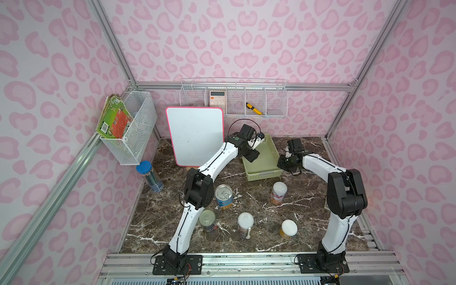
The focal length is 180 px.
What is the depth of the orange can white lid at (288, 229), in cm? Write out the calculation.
Physical span ~ 8.0 cm
Edge pixels: (279, 229), (297, 229)
Apparent span = 297 - 279 = 18 px
Distance = focal length * physical span / apparent span = 180 * 8.0 / 18 = 80.0 cm
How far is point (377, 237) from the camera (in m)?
0.86
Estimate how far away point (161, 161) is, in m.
1.11
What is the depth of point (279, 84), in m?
0.97
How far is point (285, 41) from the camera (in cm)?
83.2
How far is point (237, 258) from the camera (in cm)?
77.7
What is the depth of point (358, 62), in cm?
89.4
